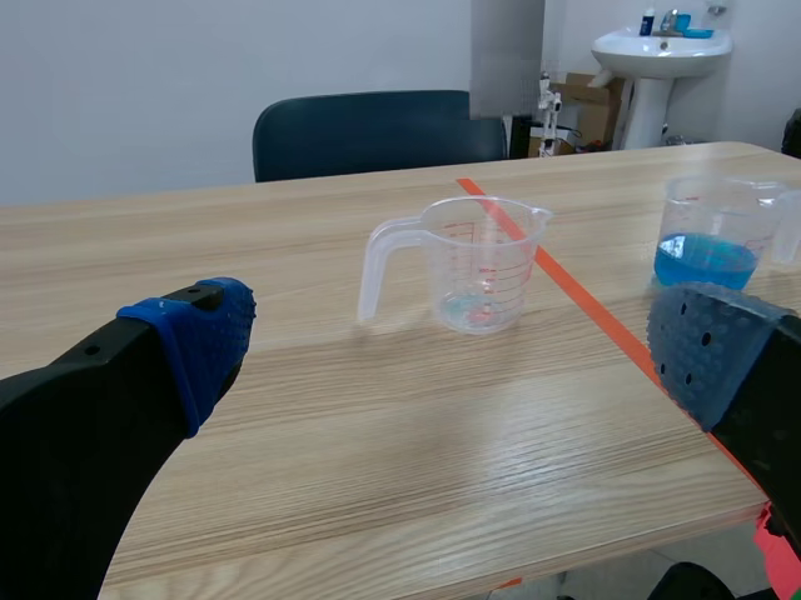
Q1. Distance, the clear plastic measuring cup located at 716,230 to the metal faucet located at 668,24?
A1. 101.8 in

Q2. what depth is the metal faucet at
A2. 92.8 in

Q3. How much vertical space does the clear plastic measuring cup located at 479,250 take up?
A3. 3.5 in

